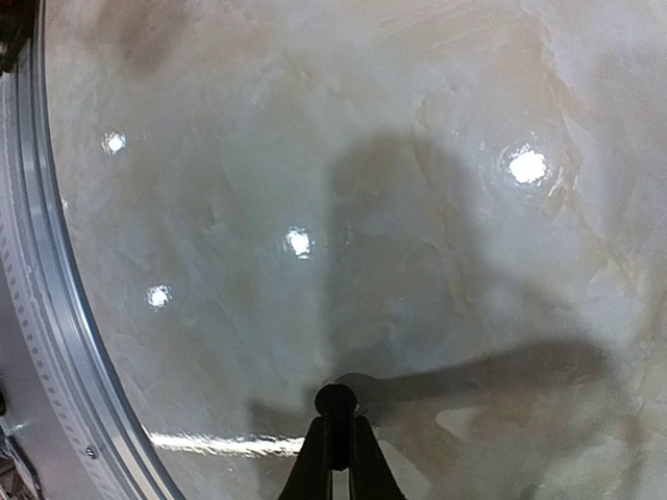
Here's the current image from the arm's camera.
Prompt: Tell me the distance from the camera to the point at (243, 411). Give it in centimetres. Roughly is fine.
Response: 12 cm.

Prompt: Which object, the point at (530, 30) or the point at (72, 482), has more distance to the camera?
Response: The point at (72, 482).

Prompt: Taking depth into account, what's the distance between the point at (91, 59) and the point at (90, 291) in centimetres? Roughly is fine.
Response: 12 cm.

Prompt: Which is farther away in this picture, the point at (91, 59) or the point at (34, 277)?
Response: The point at (34, 277).

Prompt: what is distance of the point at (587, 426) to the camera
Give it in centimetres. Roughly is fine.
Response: 8 cm.

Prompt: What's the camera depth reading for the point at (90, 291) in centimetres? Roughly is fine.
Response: 15 cm.

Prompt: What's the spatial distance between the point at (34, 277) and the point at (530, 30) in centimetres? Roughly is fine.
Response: 28 cm.

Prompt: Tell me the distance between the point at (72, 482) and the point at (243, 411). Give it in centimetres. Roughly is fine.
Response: 32 cm.

